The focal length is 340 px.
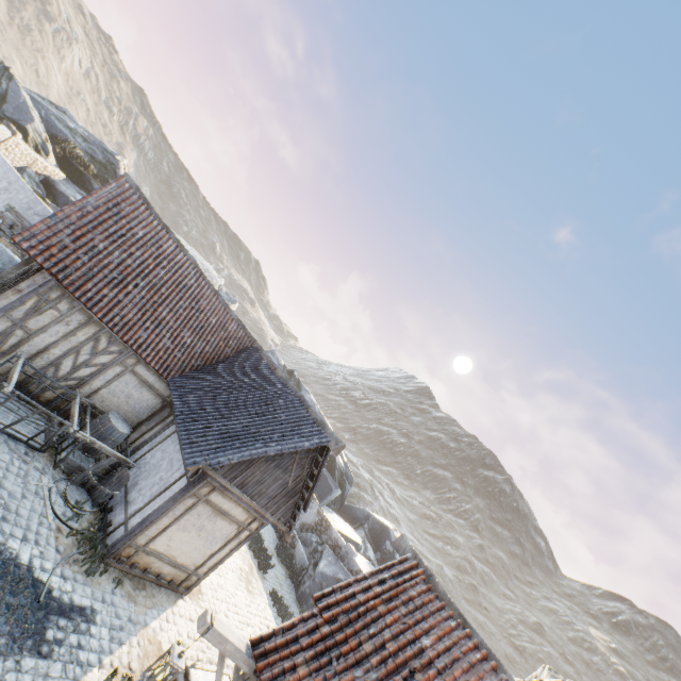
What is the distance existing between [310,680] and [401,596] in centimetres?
228

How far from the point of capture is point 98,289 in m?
9.71

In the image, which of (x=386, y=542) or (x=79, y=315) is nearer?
(x=79, y=315)

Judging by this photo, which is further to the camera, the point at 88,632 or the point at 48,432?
the point at 48,432

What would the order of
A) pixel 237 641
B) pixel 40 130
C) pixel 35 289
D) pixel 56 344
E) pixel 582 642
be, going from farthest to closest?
1. pixel 582 642
2. pixel 40 130
3. pixel 56 344
4. pixel 35 289
5. pixel 237 641

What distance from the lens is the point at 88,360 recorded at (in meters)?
9.97

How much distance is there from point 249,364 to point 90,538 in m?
6.95

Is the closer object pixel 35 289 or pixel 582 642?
pixel 35 289

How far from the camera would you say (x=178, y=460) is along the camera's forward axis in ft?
31.4

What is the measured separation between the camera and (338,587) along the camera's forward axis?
257 inches

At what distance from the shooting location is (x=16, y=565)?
6.32 meters

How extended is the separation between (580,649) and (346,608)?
82.3 meters

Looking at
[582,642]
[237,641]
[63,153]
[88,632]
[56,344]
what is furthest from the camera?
[582,642]

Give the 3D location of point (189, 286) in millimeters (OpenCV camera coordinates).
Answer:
(-5634, -2011, 12742)

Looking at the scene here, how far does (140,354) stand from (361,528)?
24.4 metres

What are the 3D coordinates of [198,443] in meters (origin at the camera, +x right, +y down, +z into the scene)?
(-3.63, 2.62, 8.70)

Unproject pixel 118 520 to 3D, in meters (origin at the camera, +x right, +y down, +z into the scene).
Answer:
(-5.74, 4.67, 8.81)

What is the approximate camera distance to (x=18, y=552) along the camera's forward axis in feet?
21.4

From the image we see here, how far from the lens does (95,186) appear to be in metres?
24.9

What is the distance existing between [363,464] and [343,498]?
38.1 m

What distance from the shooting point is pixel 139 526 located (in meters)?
8.34

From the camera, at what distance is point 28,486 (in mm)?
7695

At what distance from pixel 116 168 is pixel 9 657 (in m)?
31.1
